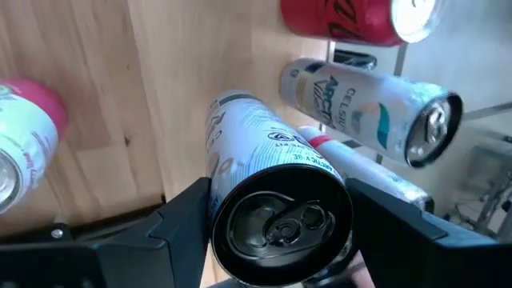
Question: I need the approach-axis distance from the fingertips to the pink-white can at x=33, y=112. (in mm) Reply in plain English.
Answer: Counting only the direction the gripper points, the pink-white can at x=33, y=112 is ahead of the jaw tips by 78 millimeters.

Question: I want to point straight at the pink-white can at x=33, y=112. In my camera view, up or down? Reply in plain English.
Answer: In image space, the end effector points at the pink-white can at x=33, y=112 after moving up.

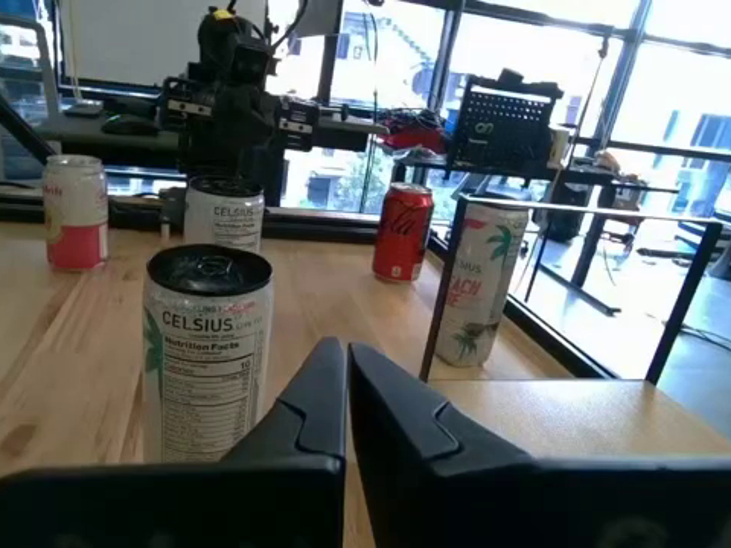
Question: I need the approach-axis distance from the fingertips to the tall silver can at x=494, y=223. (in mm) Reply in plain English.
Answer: Counting only the direction the gripper points, the tall silver can at x=494, y=223 is ahead of the jaw tips by 316 millimeters.

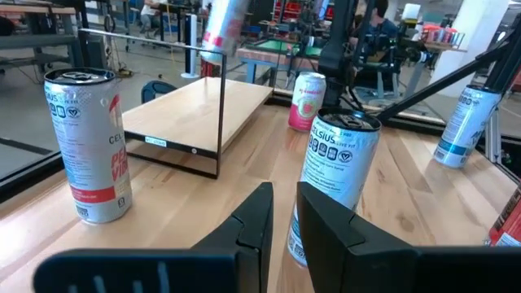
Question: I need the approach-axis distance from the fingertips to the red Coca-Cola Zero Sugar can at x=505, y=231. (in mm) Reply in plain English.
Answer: Counting only the direction the gripper points, the red Coca-Cola Zero Sugar can at x=505, y=231 is ahead of the jaw tips by 145 millimeters.

